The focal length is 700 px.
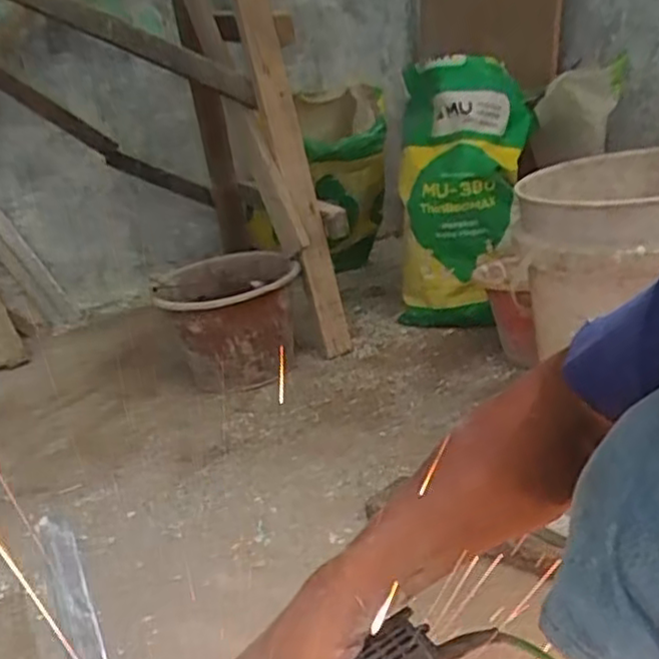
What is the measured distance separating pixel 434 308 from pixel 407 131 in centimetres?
35.1

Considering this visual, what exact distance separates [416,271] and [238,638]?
82.6cm

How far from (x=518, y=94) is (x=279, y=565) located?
0.93m

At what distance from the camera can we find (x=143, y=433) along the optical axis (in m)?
1.18

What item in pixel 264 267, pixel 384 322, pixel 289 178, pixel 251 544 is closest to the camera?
pixel 251 544

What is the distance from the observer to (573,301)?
0.82 m

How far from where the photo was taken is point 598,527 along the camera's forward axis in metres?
0.31

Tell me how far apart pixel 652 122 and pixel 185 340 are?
1037mm

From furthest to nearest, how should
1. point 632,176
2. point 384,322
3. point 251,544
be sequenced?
point 384,322, point 632,176, point 251,544

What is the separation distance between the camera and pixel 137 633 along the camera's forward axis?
29.59 inches

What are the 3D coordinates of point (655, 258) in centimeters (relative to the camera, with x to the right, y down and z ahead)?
(34.3, -7.4, 73.4)

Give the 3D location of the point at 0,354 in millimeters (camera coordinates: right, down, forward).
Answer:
(-705, 53, 1493)

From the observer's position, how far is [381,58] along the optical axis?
173.7cm

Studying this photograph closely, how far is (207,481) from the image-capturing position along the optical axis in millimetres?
1022

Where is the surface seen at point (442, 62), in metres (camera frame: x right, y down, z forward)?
(0.196, -0.465, 1.215)

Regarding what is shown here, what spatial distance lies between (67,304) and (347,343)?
29.19 inches

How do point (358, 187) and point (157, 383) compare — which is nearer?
point (157, 383)

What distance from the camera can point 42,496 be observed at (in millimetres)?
1030

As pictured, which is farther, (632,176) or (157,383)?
(157,383)

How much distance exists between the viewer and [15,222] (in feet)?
5.25

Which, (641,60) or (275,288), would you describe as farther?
(641,60)

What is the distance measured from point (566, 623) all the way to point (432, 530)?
0.367 feet

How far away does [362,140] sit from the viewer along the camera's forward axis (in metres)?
1.45
